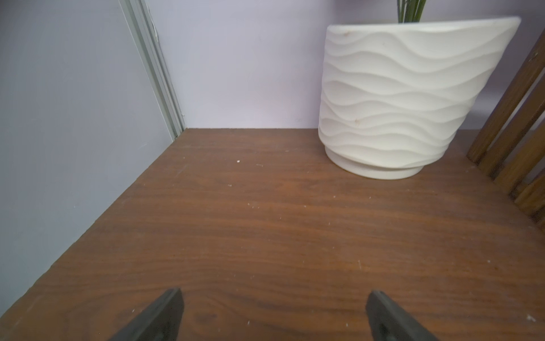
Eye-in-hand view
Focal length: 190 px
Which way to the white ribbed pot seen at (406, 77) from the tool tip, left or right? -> Right
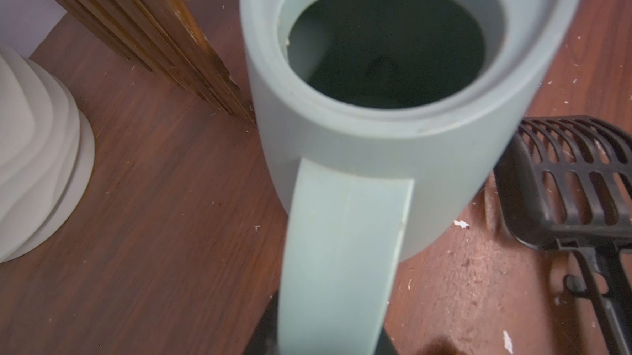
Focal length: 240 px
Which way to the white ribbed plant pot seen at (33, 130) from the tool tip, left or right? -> Left
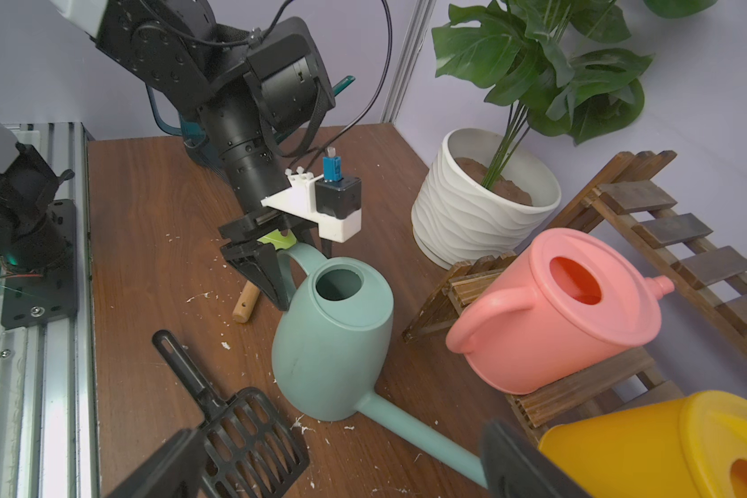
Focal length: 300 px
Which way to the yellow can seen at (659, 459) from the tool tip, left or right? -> Right
